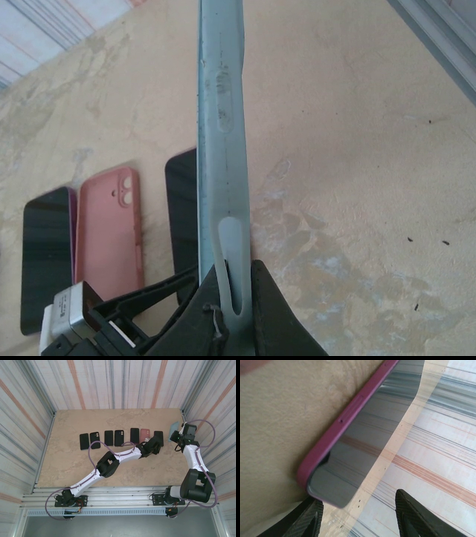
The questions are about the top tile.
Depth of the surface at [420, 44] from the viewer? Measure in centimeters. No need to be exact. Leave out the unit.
26

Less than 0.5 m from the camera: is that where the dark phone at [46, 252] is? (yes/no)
yes

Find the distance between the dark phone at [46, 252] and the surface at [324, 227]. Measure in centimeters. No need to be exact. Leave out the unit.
29

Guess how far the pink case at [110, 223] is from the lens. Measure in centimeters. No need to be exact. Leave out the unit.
31

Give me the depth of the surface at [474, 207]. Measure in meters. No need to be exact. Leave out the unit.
0.21

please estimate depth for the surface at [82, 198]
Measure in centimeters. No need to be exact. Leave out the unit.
32

